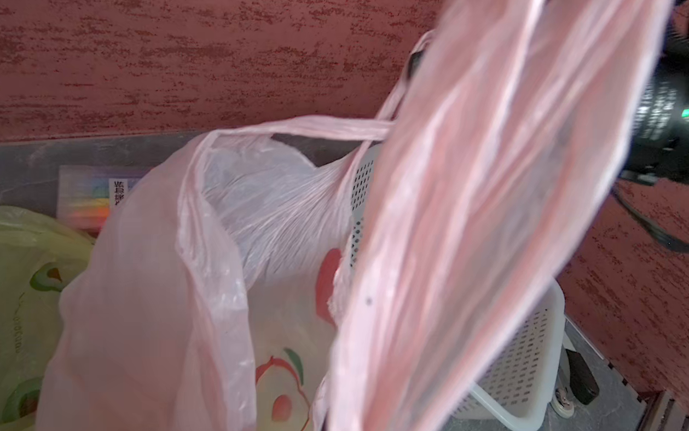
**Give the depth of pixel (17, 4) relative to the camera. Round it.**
39 centimetres from the camera.

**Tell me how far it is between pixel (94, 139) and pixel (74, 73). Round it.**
Roughly 9 centimetres.

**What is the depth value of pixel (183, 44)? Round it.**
Around 51 centimetres.

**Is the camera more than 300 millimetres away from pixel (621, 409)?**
yep

